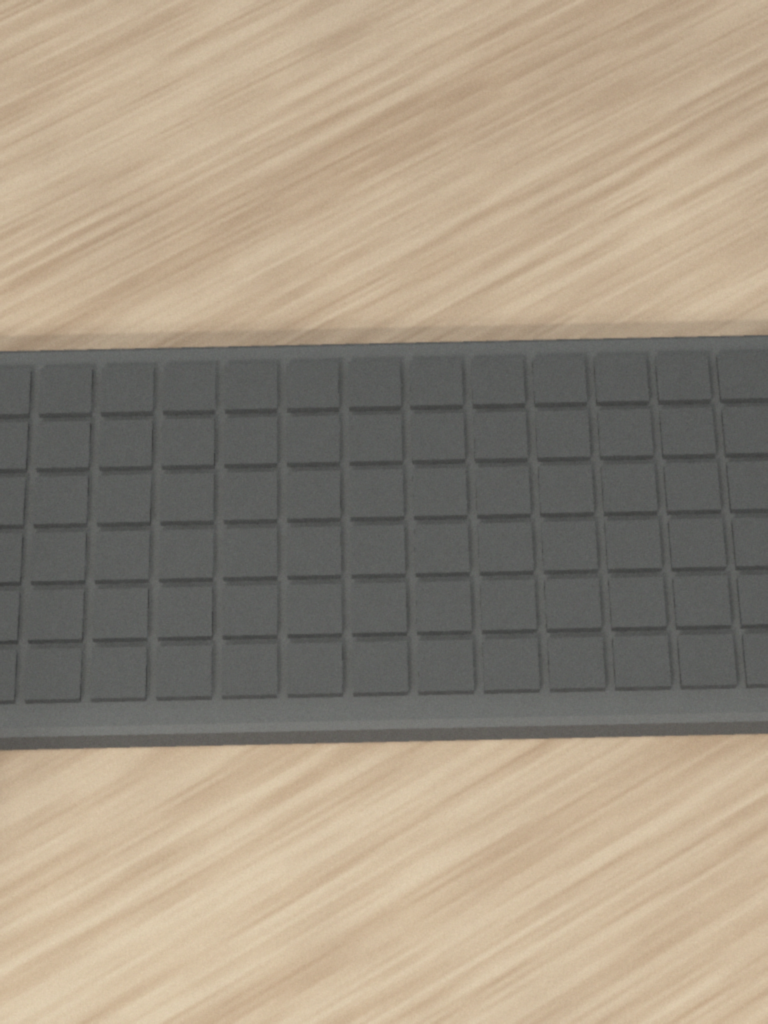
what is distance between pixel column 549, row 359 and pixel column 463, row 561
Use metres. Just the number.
0.075
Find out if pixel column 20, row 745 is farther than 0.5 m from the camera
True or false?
true
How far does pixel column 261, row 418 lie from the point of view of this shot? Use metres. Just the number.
0.776
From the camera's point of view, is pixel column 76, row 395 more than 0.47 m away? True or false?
true
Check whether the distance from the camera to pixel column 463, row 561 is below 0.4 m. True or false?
false
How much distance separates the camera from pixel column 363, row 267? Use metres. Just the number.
0.821
